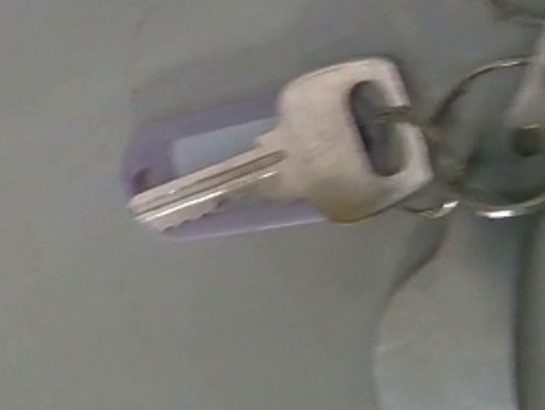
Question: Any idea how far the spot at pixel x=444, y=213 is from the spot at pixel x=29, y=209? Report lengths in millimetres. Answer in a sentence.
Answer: The estimated distance from the spot at pixel x=29, y=209 to the spot at pixel x=444, y=213 is 82 millimetres.

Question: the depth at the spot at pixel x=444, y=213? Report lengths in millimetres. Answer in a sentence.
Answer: The spot at pixel x=444, y=213 is at a depth of 117 millimetres.

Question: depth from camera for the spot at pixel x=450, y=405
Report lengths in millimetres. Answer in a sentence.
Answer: The camera sees the spot at pixel x=450, y=405 at a depth of 124 millimetres.

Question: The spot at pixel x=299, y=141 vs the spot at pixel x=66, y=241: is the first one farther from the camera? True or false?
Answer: False

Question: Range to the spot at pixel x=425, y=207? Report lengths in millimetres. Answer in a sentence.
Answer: The camera depth at the spot at pixel x=425, y=207 is 118 millimetres.

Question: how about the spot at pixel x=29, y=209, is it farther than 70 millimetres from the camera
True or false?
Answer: True

